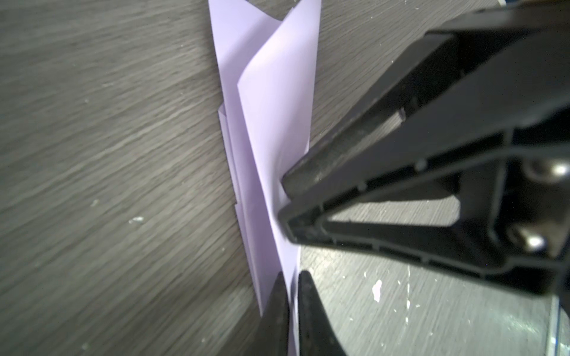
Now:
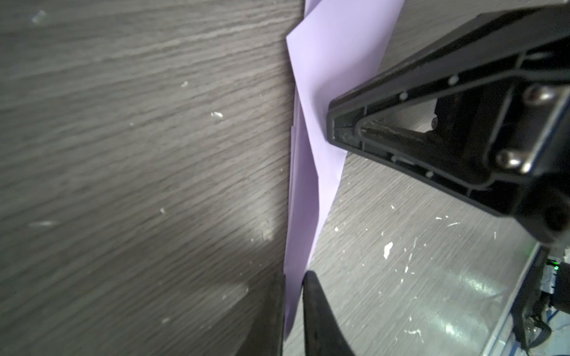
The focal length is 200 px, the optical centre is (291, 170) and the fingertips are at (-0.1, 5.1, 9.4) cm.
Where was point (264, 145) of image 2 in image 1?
[198, 230]
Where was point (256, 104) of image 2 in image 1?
[180, 193]
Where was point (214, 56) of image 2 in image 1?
[124, 164]
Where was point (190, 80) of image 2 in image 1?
[100, 197]
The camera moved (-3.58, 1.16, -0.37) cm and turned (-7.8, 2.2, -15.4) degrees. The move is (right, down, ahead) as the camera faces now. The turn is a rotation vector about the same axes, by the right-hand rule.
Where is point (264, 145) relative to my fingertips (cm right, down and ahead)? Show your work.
In image 1: (198, 230)
Lens distortion: small
Without the rotation = (198, 230) rotated by (7.8, -2.2, 15.4) degrees = (182, 175)
Disparity in x = 182 − 264 = -82 px
Pixels from centre = 182 − 291 = -109 px
Depth = (focal length × move right − pixels from centre × move ahead) / disparity = (200 × (-3.58) − (-109) × (-0.37)) / (-82) = (-716 − 40.33) / (-82) = -756.33 / (-82) = 9.2 cm
Right of the camera = (x − centre x) × depth / focal length = (264 − 291) × 9.2 / 200 = -1.2 cm
Down from the camera = (y − centre y) × depth / focal length = (145 − 170) × 9.2 / 200 = -1.1 cm
Offset = (right, down, depth) − fingertips = (-1.2, -1.1, 9.2) − (-0.1, 5.1, 9.4) = (-1.1, -6.2, -0.2) cm
Between the fingers? no
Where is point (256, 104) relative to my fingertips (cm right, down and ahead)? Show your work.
In image 1: (180, 193)
Lens distortion: small
Without the rotation = (180, 193) rotated by (7.8, -2.2, 15.4) degrees = (171, 134)
Disparity in x = 171 − 256 = -85 px
Pixels from centre = 171 − 291 = -120 px
Depth = (focal length × move right − pixels from centre × move ahead) / disparity = (200 × (-3.58) − (-120) × (-0.37)) / (-85) = (-716 − 44.4) / (-85) = -760.4 / (-85) = 8.9 cm
Right of the camera ≈ -1.6 cm
Down from the camera ≈ -2.8 cm
Offset = (right, down, depth) − fingertips = (-1.6, -2.8, 8.9) − (-0.1, 5.1, 9.4) = (-1.5, -7.9, -0.5) cm
Between the fingers? no
